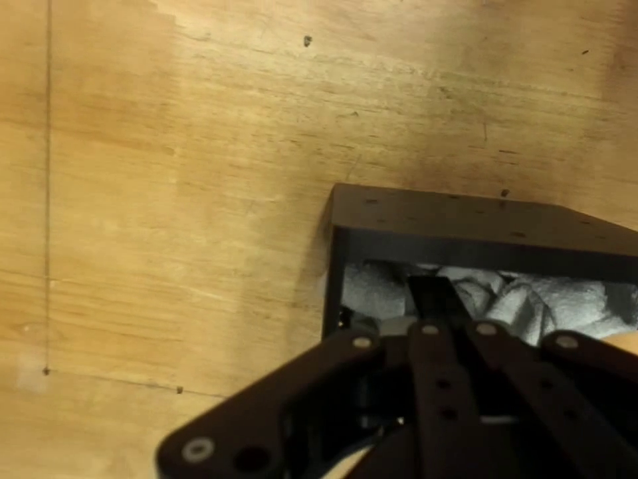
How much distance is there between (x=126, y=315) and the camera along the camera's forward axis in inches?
12.34

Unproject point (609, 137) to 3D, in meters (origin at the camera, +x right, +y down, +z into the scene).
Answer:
(0.168, -0.059, 0.275)

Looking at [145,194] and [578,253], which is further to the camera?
[145,194]

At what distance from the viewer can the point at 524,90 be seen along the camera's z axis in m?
0.27

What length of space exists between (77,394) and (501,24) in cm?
34.5

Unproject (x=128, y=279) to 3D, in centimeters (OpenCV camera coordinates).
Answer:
(-11.8, 2.5, 30.8)

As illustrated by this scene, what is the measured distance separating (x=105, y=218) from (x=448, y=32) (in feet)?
0.74

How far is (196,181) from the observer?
29.2 cm

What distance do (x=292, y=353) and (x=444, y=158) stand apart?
15.4 centimetres

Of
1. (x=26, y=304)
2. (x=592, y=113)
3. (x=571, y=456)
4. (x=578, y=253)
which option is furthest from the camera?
(x=26, y=304)

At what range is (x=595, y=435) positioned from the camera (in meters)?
0.08

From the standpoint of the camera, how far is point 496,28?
265 millimetres

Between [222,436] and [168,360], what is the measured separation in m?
0.25

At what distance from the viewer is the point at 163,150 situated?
0.29 m

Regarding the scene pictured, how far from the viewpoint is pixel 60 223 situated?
0.30m

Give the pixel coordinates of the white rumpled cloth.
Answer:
(579, 300)

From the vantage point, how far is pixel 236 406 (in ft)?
0.32
